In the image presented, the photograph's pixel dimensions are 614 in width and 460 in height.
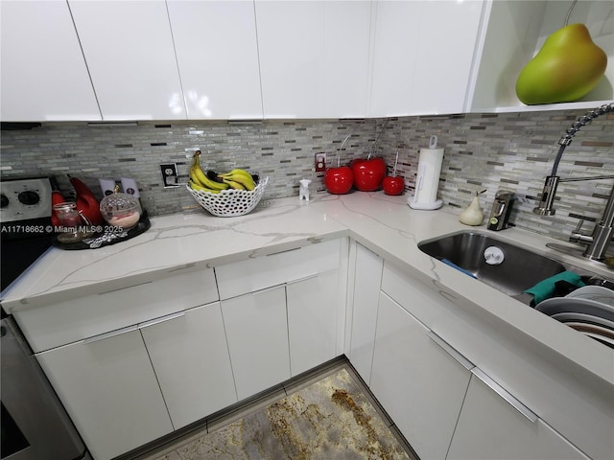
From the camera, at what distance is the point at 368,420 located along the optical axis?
48.5 inches

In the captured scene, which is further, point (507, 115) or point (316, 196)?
point (316, 196)

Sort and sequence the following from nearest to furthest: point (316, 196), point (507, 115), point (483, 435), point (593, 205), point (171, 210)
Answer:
point (483, 435), point (593, 205), point (507, 115), point (171, 210), point (316, 196)

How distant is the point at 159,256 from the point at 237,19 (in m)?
0.90

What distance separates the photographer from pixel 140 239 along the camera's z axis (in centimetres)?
103

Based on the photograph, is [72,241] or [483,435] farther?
[72,241]

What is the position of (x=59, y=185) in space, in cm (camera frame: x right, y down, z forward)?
(-104, -19, 108)

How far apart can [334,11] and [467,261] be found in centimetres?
120

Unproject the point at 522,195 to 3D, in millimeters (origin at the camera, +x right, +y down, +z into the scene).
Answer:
(878, -143, 1051)

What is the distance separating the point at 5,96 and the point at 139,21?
45 cm

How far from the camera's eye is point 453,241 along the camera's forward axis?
110 cm

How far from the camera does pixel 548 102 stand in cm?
79

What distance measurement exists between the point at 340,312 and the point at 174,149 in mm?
1134

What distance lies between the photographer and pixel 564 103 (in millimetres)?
776

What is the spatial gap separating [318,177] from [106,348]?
50.2 inches

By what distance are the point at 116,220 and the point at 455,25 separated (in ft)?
4.71

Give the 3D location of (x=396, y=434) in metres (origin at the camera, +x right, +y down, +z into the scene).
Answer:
(0.41, 0.93, 1.17)

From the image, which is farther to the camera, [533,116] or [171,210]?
[171,210]

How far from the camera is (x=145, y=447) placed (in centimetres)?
114

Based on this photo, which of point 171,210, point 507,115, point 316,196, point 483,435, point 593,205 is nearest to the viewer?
point 483,435

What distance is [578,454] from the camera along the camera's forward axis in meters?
0.53

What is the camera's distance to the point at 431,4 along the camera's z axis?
36.4 inches

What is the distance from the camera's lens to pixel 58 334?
786 mm
